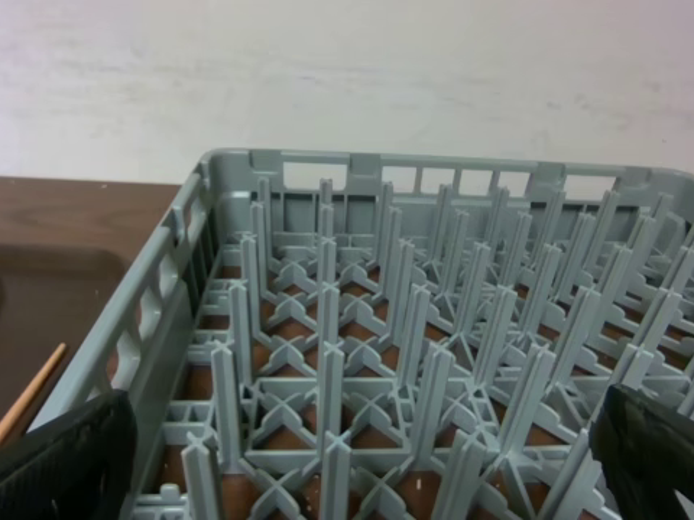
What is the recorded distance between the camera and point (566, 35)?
21.07 inches

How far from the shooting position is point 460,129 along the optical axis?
588 mm

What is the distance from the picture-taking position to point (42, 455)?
71 mm

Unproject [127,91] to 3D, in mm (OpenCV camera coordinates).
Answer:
(-257, -198, 552)

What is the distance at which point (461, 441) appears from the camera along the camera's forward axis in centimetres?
18.7

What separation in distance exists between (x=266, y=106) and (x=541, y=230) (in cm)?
34.5

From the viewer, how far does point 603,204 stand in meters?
0.47

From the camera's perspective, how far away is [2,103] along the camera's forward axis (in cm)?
55.5

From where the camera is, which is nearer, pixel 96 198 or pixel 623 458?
pixel 623 458

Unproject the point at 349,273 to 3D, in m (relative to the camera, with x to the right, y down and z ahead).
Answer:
(0.002, 0.012, 0.419)

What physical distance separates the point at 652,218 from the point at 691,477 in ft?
1.64

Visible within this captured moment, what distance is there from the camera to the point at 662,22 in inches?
20.82

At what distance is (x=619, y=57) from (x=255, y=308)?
522 mm

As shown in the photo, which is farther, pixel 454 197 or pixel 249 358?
pixel 454 197

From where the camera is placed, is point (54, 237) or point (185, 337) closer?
point (185, 337)

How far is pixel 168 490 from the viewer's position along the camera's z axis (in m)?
0.24

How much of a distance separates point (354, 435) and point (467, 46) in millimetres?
457
